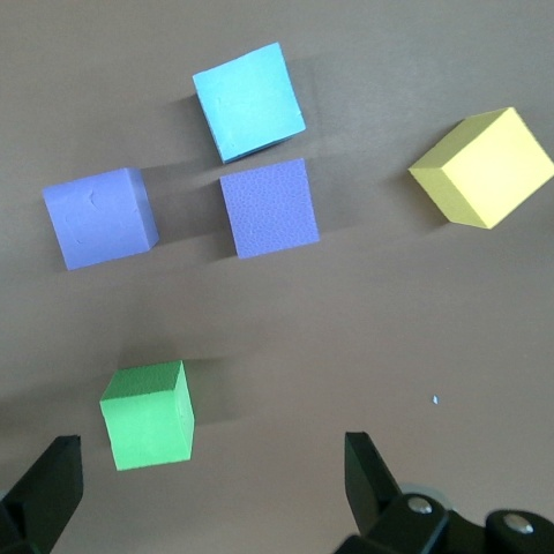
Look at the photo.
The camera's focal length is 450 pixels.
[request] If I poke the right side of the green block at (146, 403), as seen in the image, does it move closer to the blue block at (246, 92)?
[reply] no
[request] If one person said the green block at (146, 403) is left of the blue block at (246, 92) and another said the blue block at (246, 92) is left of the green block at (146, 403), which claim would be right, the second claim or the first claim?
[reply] the first claim
